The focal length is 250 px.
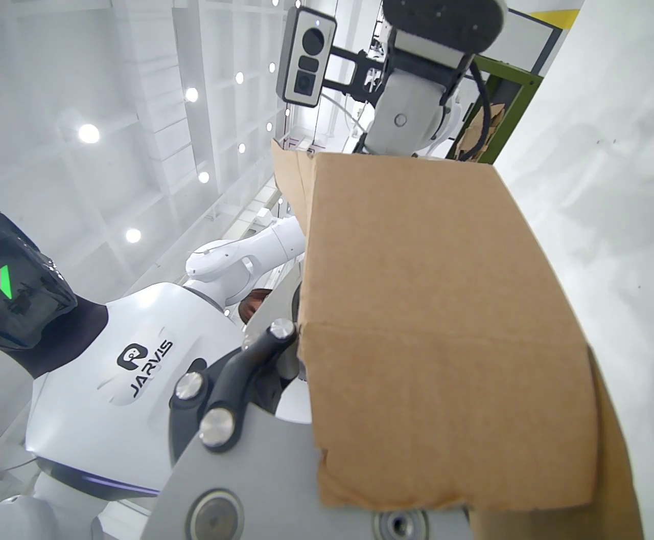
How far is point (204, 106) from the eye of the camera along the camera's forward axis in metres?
4.365

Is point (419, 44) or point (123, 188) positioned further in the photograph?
point (123, 188)

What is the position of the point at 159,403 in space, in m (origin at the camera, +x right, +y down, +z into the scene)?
(-0.193, 0.178, 0.275)

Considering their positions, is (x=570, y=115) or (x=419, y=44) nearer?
(x=419, y=44)

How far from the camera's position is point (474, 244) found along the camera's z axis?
0.071 meters

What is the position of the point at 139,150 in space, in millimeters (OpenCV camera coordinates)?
(-3024, -1725, 3906)

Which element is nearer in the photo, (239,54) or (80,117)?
(80,117)

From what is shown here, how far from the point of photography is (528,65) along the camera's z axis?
103.0 cm

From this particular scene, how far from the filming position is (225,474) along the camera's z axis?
47 millimetres

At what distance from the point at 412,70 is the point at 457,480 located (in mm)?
192

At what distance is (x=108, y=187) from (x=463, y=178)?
502.2cm

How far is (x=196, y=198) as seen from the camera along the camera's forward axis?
5.029 metres

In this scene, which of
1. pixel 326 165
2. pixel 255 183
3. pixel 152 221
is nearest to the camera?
pixel 326 165

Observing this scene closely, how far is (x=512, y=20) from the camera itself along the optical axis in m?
0.963

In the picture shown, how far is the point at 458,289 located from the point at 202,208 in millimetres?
5816

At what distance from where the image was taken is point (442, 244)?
70mm

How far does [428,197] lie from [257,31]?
670.7 centimetres

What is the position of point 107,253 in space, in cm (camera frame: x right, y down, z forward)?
(-349.2, -1.0, 380.5)

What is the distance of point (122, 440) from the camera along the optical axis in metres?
0.249

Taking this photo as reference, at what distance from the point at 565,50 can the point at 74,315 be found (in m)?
0.814

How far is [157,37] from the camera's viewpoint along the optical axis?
341.9 cm

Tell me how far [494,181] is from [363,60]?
198mm

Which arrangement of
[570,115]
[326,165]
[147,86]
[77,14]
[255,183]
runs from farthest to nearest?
[255,183] → [147,86] → [77,14] → [570,115] → [326,165]
